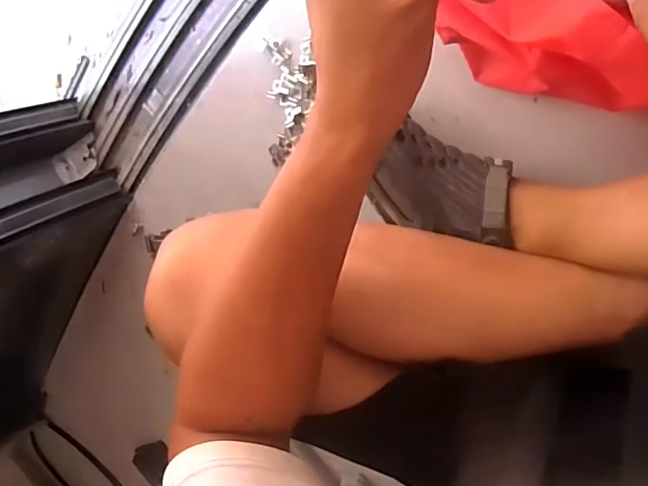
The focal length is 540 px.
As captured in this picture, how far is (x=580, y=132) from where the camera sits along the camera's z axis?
1.556 feet

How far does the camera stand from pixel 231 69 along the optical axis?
0.616 metres

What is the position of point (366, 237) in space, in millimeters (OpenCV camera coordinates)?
(35, -5, 433)

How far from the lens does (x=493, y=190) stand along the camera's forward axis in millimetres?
438

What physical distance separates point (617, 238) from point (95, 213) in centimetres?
67.1

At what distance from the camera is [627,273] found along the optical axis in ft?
1.289

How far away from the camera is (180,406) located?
336mm

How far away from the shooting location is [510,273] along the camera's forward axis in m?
0.421

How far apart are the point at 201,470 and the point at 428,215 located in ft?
0.936

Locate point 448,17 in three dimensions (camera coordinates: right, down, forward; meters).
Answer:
(0.103, -0.195, 0.427)

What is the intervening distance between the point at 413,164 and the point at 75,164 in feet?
1.711

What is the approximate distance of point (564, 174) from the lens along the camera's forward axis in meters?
0.502

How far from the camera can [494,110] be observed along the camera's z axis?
0.500 meters

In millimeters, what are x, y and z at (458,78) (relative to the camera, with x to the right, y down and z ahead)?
(131, -163, 501)

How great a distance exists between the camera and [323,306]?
0.335 metres
